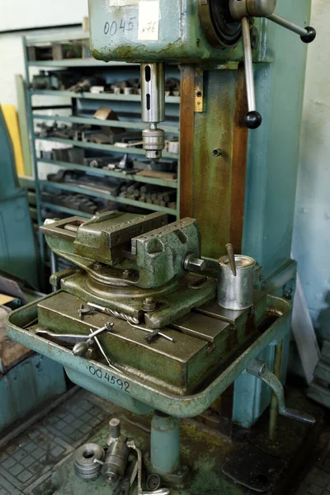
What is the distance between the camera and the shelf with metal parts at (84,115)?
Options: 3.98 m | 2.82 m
3.98 m
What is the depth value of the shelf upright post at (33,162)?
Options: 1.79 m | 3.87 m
3.87 m
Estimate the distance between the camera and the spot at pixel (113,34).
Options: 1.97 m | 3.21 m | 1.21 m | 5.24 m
1.97 m
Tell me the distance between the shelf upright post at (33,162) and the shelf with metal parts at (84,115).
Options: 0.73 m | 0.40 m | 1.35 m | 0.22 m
0.40 m
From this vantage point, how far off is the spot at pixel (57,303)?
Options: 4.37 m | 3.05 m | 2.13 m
2.13 m
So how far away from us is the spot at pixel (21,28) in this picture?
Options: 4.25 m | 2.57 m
4.25 m
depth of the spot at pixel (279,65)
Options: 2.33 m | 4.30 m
2.33 m
